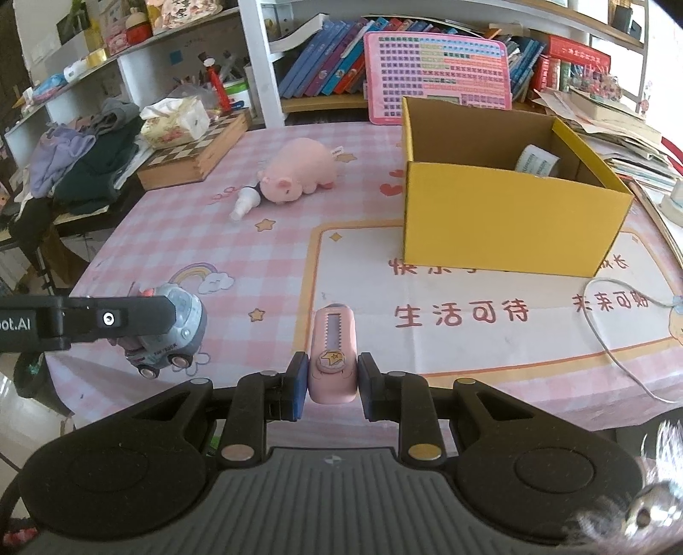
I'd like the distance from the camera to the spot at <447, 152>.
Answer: Its depth is about 16.7 in.
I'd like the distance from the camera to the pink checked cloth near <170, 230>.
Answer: Its depth is about 17.0 in.
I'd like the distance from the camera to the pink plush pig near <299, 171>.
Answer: Its depth is about 15.6 in.
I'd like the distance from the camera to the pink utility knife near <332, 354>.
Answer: Its depth is about 4.9 in.
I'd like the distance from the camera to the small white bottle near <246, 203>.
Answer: Its depth is about 16.0 in.
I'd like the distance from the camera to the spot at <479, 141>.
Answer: Its depth is about 15.6 in.
